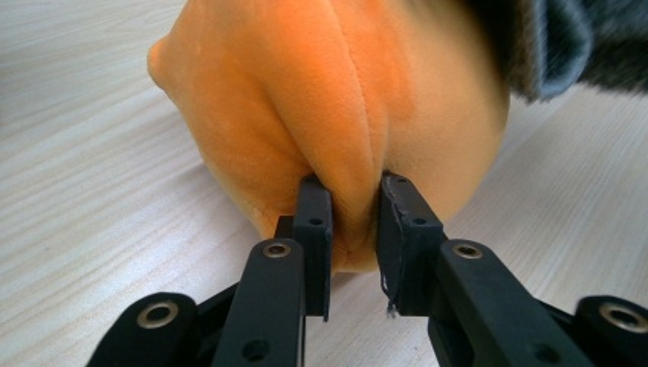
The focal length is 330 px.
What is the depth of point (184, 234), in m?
0.148
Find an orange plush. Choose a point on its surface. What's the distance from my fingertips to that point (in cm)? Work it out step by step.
Where the fingertips would meet: pixel (352, 205), depth ≈ 11.4 cm
Orange plush: pixel (344, 89), depth ≈ 8.1 cm
Ahead = object depth - fingertip depth = 8.1 - 11.4 = -3.3 cm
Right of the fingertips ≈ -0.5 cm
Down from the fingertips ≈ -3.0 cm
Distance = √(ahead² + right² + down²) = √((-3.3)² + (-0.5)² + (-3.0)²) = 4.5 cm
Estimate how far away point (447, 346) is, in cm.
6.7
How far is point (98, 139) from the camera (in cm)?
17.1
